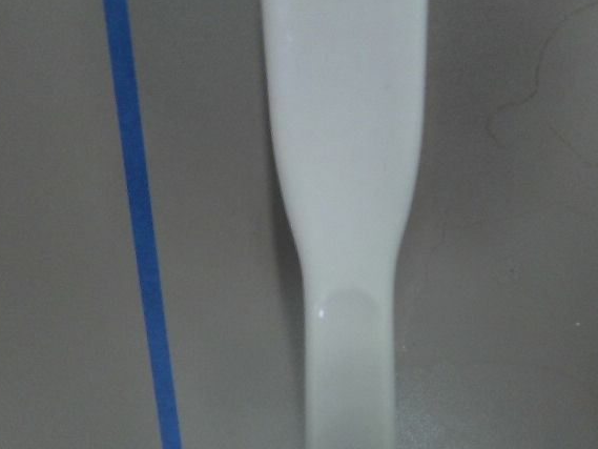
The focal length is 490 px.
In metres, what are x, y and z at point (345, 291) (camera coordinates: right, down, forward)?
(0.015, 0.021, 0.154)

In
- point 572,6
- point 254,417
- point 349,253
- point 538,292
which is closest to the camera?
point 349,253

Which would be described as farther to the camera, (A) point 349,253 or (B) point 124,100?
(B) point 124,100

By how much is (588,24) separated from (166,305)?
218 millimetres

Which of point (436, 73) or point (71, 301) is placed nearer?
point (436, 73)

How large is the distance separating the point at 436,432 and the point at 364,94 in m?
0.175

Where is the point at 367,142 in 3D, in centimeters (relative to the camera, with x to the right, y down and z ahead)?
(2.1, -2.5, 15.1)

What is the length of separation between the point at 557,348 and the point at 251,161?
0.166 meters

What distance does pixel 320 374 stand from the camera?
6.08 inches

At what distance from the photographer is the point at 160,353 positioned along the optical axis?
23.5 centimetres

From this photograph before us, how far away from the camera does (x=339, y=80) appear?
15.0 cm

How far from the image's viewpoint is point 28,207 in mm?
221

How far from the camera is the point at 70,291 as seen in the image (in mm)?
230

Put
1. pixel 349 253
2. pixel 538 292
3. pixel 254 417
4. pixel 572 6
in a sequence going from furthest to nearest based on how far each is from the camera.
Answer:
pixel 254 417 → pixel 538 292 → pixel 572 6 → pixel 349 253

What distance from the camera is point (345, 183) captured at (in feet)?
0.498

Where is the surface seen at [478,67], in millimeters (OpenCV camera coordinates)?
(74, -64, 200)

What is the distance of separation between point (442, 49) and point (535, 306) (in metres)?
0.122

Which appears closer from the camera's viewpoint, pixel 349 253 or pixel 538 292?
pixel 349 253

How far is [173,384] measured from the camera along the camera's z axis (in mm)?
239

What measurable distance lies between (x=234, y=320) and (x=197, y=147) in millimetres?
82

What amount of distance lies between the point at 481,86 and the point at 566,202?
0.208 feet

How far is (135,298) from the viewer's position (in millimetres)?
229

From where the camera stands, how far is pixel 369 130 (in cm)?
15.1
